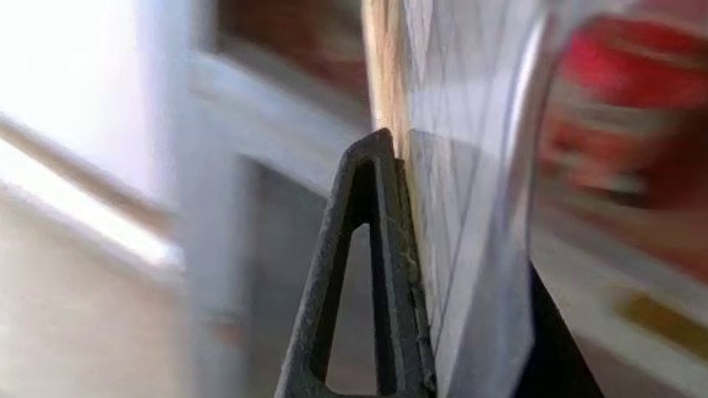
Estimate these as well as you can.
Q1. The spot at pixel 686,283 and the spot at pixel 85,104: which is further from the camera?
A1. the spot at pixel 85,104

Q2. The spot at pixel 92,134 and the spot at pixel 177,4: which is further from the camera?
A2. the spot at pixel 92,134

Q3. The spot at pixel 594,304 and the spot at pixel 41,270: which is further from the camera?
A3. the spot at pixel 41,270

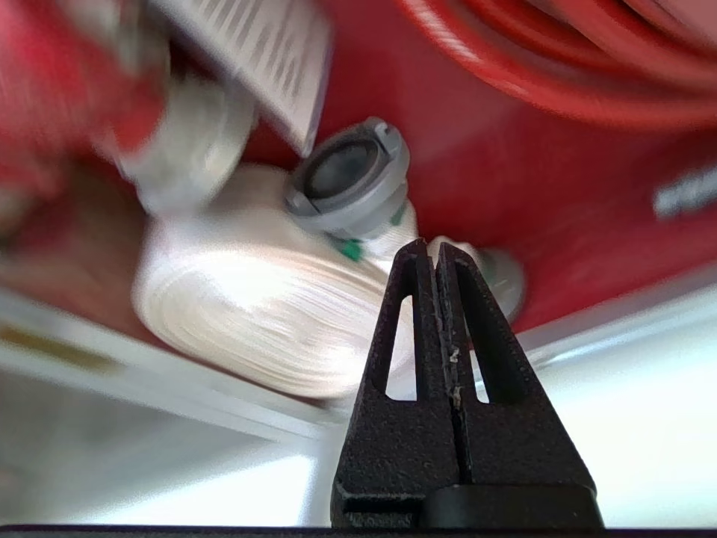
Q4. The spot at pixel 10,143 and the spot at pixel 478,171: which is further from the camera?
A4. the spot at pixel 478,171

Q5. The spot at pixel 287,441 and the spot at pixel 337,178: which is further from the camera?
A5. the spot at pixel 287,441

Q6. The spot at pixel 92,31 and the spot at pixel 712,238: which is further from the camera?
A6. the spot at pixel 712,238

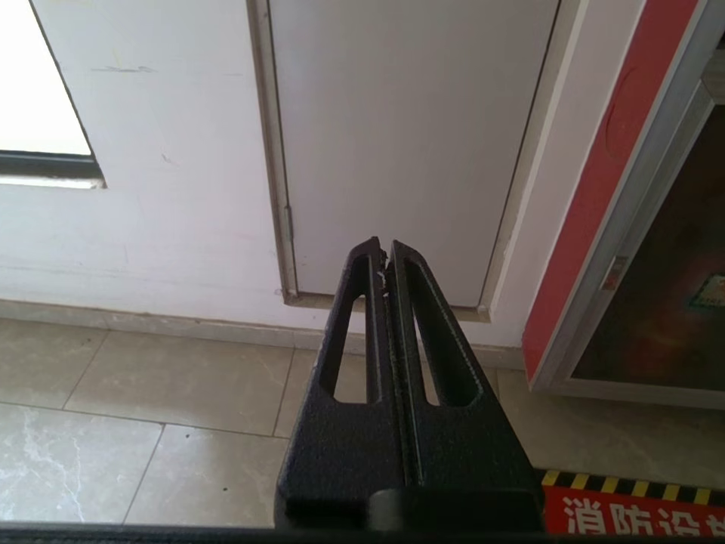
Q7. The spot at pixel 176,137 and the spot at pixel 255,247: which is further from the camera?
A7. the spot at pixel 255,247

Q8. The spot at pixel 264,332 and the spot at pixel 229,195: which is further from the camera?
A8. the spot at pixel 264,332

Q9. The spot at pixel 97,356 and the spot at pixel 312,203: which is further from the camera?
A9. the spot at pixel 97,356

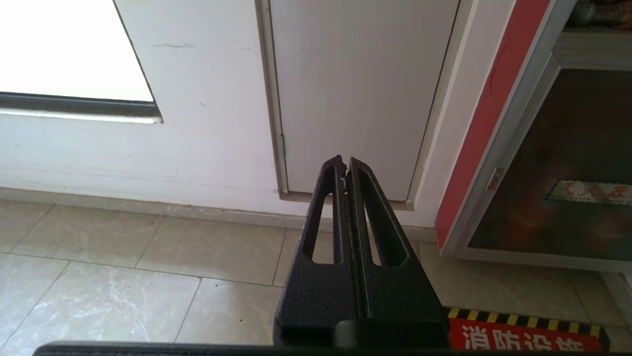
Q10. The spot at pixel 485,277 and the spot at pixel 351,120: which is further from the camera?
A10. the spot at pixel 485,277

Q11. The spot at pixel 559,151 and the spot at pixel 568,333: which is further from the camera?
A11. the spot at pixel 568,333

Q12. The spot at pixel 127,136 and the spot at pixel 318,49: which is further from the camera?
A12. the spot at pixel 127,136

